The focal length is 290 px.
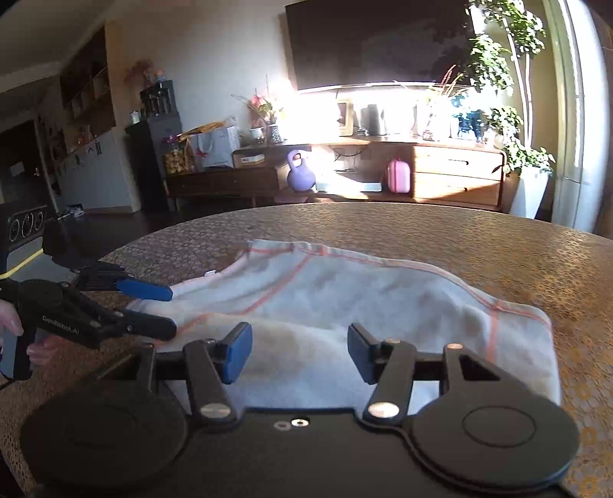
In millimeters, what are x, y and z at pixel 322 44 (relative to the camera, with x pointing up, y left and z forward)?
(1395, -136, 1429)

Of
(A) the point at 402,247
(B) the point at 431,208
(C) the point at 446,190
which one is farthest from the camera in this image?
(C) the point at 446,190

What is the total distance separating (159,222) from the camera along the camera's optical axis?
7.124 ft

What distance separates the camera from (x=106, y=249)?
6.158 feet

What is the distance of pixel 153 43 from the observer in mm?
1822

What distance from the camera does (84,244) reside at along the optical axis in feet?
6.87

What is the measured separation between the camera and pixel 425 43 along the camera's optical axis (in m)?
1.18

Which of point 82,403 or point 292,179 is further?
point 292,179

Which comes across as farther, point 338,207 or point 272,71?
point 272,71

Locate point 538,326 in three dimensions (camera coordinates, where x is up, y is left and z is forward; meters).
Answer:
(-0.059, -0.219, 0.191)

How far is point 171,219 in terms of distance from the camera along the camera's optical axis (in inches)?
85.51

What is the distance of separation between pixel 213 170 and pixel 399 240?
1834 millimetres

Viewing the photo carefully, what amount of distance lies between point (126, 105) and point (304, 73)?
1.92m

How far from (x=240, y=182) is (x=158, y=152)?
90.6 cm

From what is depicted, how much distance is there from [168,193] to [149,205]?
0.41 metres

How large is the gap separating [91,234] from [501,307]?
3123 millimetres

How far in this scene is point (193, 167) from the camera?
6.720 ft

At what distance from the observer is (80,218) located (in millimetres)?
3079

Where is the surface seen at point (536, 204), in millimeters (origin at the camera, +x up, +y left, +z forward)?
(327, -1322, 1172)

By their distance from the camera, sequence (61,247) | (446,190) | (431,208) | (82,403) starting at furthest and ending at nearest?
(61,247)
(446,190)
(431,208)
(82,403)

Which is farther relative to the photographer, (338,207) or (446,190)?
(446,190)

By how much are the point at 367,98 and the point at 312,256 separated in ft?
5.45

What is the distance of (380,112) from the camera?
59.85 inches
